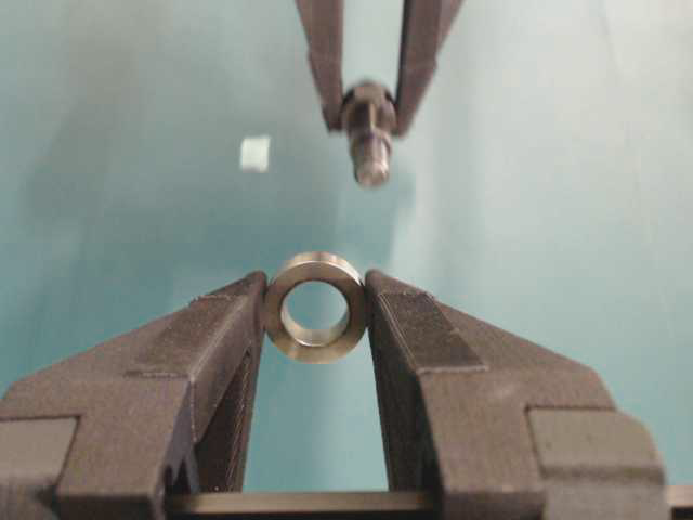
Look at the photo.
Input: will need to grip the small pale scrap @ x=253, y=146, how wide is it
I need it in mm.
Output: roughly 12 millimeters
